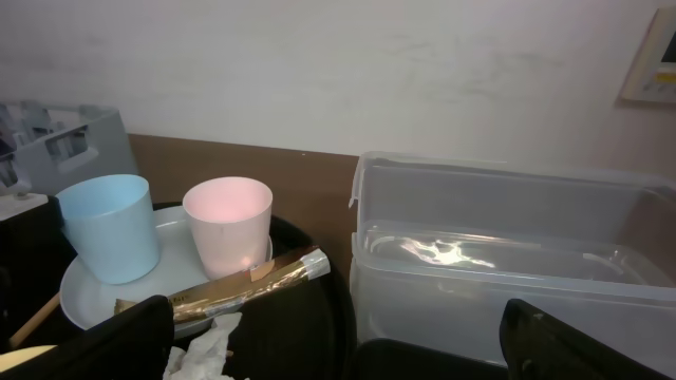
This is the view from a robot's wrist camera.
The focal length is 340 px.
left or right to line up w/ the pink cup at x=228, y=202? left
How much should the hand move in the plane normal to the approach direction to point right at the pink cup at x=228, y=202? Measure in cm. 10.4 left, 7.8 down
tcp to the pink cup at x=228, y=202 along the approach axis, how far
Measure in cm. 22.4
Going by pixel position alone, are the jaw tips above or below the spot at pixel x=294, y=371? above
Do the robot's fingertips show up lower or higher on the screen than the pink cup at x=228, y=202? lower
